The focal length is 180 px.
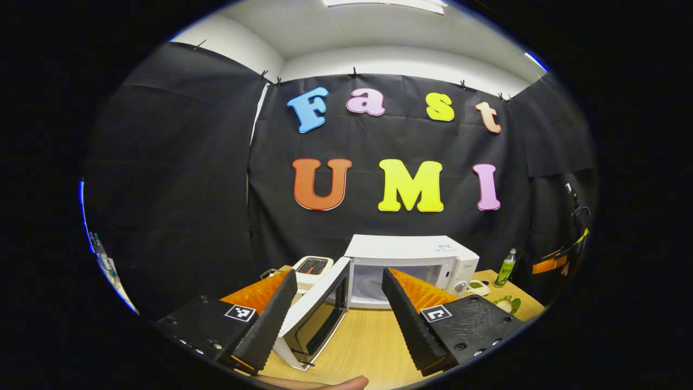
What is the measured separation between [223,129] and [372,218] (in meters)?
0.93

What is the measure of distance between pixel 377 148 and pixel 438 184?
378 millimetres

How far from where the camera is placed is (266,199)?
0.84 metres

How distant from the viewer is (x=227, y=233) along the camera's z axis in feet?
2.38

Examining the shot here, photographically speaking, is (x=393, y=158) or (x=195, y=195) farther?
(x=393, y=158)

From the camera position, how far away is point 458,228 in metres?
0.73

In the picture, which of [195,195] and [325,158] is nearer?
[195,195]

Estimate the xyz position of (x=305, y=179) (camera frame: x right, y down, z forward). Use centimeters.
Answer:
(-19.6, -11.0, 86.9)

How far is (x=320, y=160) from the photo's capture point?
879 mm

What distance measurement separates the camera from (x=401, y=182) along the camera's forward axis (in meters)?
0.82

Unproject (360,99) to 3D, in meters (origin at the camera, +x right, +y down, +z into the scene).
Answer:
(0.100, -0.657, 0.857)

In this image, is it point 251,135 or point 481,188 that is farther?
point 251,135

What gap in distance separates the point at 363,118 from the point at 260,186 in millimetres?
692

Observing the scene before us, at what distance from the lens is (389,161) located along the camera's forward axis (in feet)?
2.74

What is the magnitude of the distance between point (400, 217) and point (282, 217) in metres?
0.60

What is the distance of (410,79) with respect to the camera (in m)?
0.80

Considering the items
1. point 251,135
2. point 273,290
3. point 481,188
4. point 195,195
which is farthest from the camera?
point 251,135

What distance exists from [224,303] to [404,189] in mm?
849

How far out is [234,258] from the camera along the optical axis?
74.8cm

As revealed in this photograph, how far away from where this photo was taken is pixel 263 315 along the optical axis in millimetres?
66

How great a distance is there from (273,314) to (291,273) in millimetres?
56

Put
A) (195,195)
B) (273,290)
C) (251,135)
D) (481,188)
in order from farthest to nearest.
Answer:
(251,135), (481,188), (195,195), (273,290)

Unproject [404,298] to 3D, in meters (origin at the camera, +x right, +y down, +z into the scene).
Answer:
(0.040, 0.075, 0.091)
